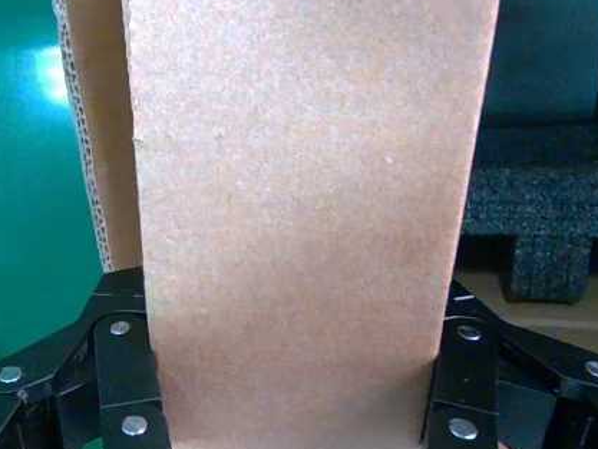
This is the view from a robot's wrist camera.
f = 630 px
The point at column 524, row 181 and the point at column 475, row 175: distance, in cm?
2.5cm
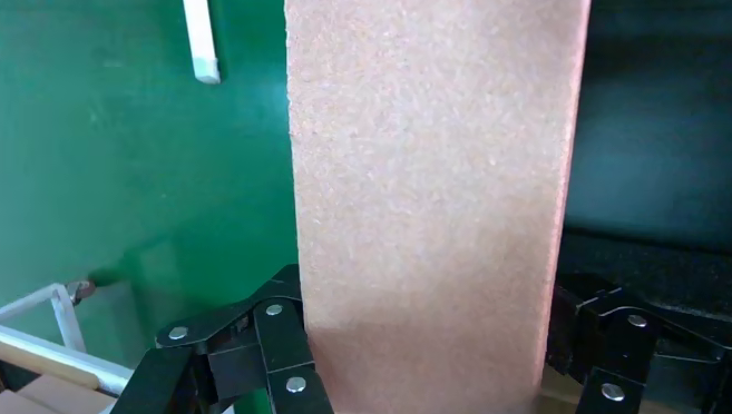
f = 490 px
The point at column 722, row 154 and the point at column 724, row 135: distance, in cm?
1.4cm
